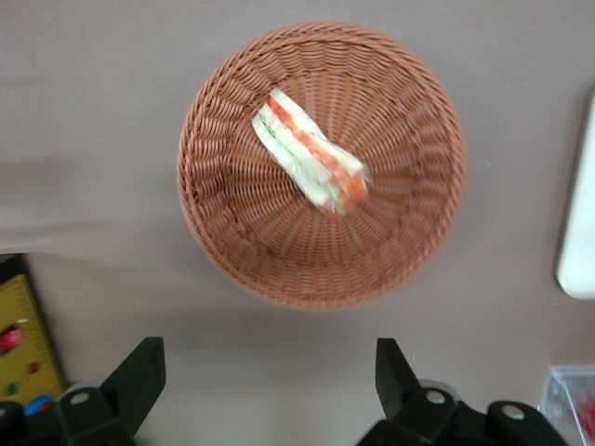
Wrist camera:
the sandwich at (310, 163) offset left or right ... right: 2.3 cm
